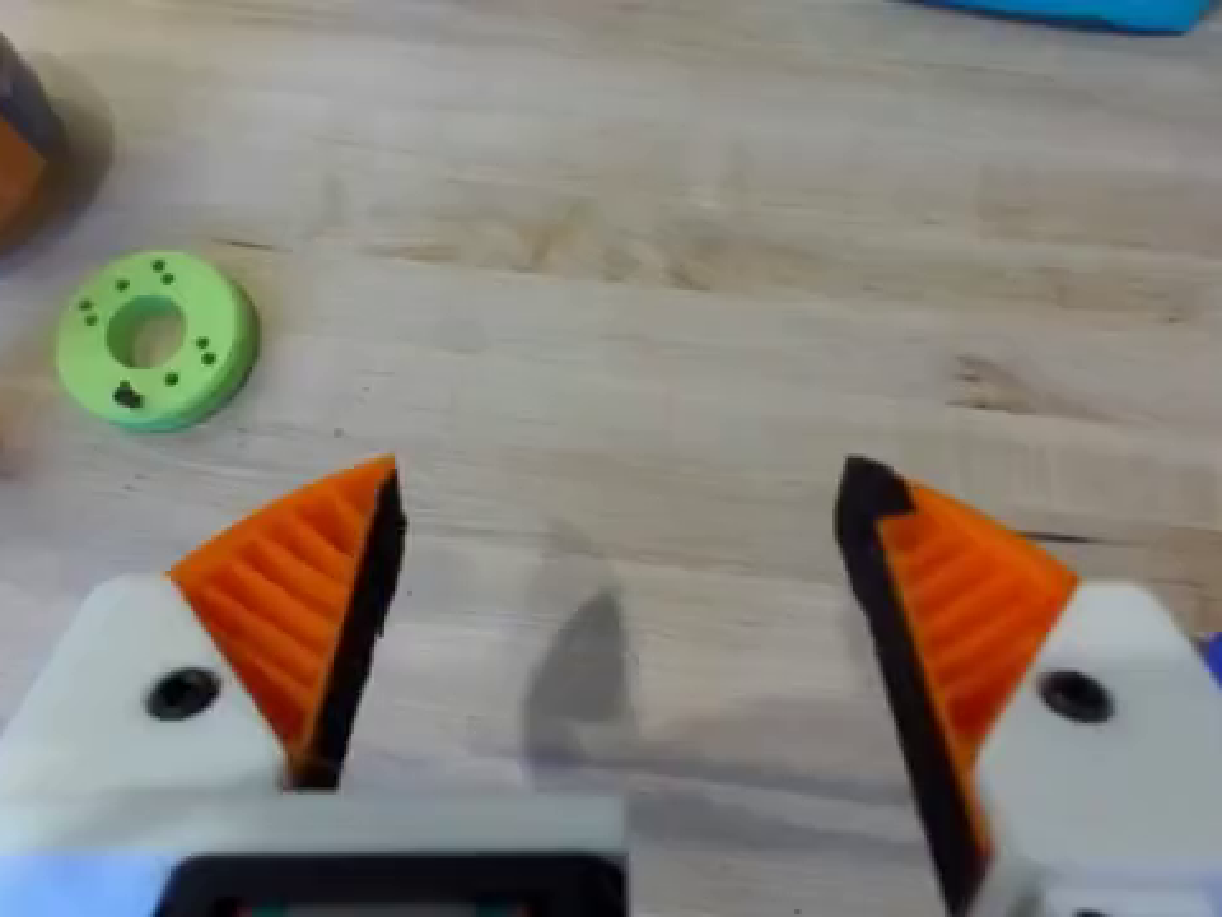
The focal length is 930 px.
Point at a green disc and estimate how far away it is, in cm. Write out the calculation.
Position in the image: (159, 396)
Endpoints: (88, 408), (222, 275)
Size in pixels = √((222 - 88)² + (408 - 275)²) = 189 px
Actual size ≈ 8.6 cm
Depth = focal length × actual size / size in pixels = 930 × 8.6 / 189 = 42.3 cm
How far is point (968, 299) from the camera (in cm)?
45.3
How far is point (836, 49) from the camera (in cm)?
49.7
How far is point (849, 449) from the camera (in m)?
0.432
